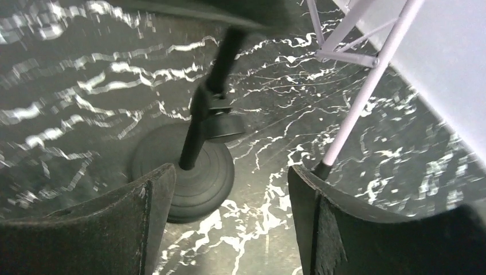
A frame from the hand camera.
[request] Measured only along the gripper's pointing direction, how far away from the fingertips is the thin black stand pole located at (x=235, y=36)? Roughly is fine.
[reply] ~3 centimetres.
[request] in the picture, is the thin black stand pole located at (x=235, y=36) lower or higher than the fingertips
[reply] Higher.
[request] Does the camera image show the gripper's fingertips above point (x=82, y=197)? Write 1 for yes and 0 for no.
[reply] 1.
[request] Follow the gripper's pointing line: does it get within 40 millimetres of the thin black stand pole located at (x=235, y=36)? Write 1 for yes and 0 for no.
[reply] 0
